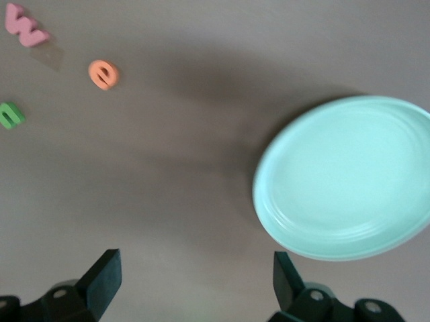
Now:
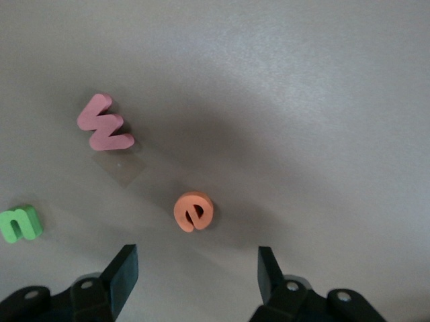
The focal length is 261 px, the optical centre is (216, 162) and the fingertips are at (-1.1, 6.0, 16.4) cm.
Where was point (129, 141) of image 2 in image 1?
[43, 33]
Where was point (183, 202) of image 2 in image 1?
[92, 67]
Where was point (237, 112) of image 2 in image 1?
out of view
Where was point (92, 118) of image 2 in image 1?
[13, 22]
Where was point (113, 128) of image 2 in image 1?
[30, 27]
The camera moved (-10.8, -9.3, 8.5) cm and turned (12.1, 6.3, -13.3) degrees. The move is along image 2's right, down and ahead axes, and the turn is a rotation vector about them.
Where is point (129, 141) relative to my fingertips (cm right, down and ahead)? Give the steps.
In image 1: (43, 33)
Lens distortion: small
Corrected for the turn = (43, 33) rotated by (-12.1, -6.3, 13.3) degrees = (46, 51)
Shift in y = 51 − 141 = -90 px
Pixels from centre = 51 − 162 = -111 px
Depth = (focal length × move down − pixels from centre × move ahead) / shift = (261 × (-9.3) − (-111) × 8.5) / (-90) = (-2427.3 − (-943.5)) / (-90) = -1483.8 / (-90) = 16.5 cm
Right of the camera = (x − centre x) × depth / focal length = (129 − 216) × 16.5 / 261 = -5.5 cm
Down from the camera = (y − centre y) × depth / focal length = (141 − 162) × 16.5 / 261 = -1.3 cm
Offset = (right, down, depth) − fingertips = (-5.5, -1.3, 16.5) − (-1.1, 6.0, 16.4) = (-4.4, -7.3, 0.1) cm
Would the fingertips close on that exact spot? no
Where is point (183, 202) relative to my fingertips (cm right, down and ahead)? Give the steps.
In image 1: (92, 67)
Lens distortion: small
Corrected for the turn = (92, 67) rotated by (-12.1, -6.3, 13.3) degrees = (84, 94)
Shift in y = 94 − 202 = -108 px
Pixels from centre = 94 − 162 = -68 px
Depth = (focal length × move down − pixels from centre × move ahead) / shift = (261 × (-9.3) − (-68) × 8.5) / (-108) = (-2427.3 − (-578)) / (-108) = -1849.3 / (-108) = 17.1 cm
Right of the camera = (x − centre x) × depth / focal length = (183 − 216) × 17.1 / 261 = -2.2 cm
Down from the camera = (y − centre y) × depth / focal length = (202 − 162) × 17.1 / 261 = 2.6 cm
Offset = (right, down, depth) − fingertips = (-2.2, 2.6, 17.1) − (-1.1, 6.0, 16.4) = (-1.1, -3.4, 0.7) cm
Would the fingertips close on that exact spot? no
